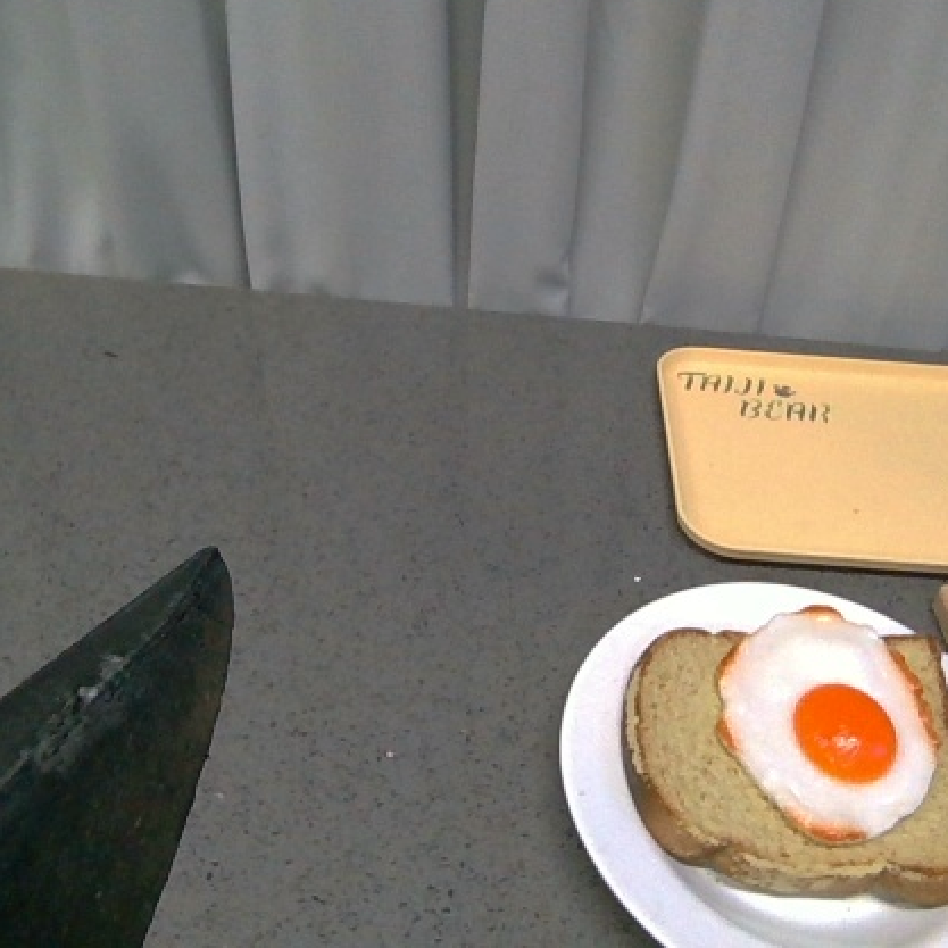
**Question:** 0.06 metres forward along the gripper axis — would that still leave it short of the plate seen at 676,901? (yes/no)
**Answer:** yes

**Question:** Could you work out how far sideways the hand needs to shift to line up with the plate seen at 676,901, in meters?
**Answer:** 0.045 to the right

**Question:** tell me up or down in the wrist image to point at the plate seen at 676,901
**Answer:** down

